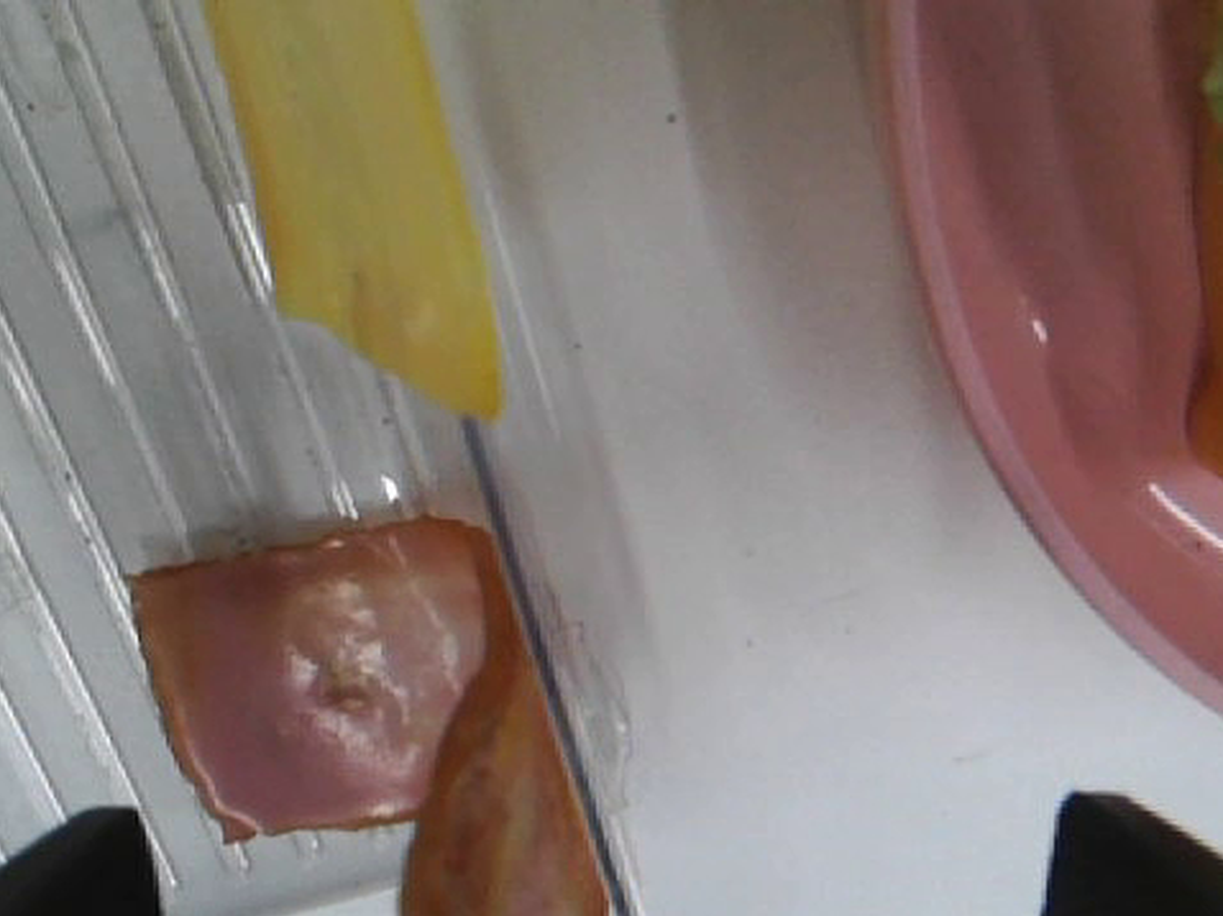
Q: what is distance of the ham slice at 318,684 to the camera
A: 17.0 cm, roughly.
